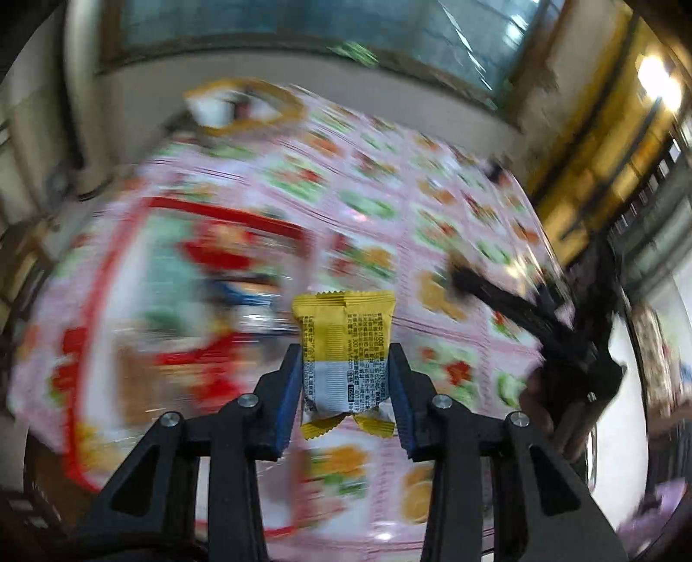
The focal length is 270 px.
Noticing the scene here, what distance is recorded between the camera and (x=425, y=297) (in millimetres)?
315

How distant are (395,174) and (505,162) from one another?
36.5cm

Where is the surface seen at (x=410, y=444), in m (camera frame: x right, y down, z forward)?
(0.020, 0.048, 0.067)

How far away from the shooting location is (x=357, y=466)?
0.621 feet

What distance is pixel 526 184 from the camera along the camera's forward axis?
1.272 metres

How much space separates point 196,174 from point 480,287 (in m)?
0.356

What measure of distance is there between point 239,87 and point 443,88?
110.0 cm

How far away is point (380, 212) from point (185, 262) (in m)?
0.275

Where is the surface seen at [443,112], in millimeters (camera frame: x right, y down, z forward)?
(507, -873, 1065)

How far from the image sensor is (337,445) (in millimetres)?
198

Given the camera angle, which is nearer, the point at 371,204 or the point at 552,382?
the point at 552,382

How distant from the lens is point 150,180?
266mm

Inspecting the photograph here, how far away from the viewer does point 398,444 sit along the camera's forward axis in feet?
0.681

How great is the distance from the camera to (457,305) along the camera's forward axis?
0.320m

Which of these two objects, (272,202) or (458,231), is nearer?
(272,202)

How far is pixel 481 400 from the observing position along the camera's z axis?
0.251 m

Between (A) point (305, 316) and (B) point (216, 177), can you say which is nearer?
(A) point (305, 316)
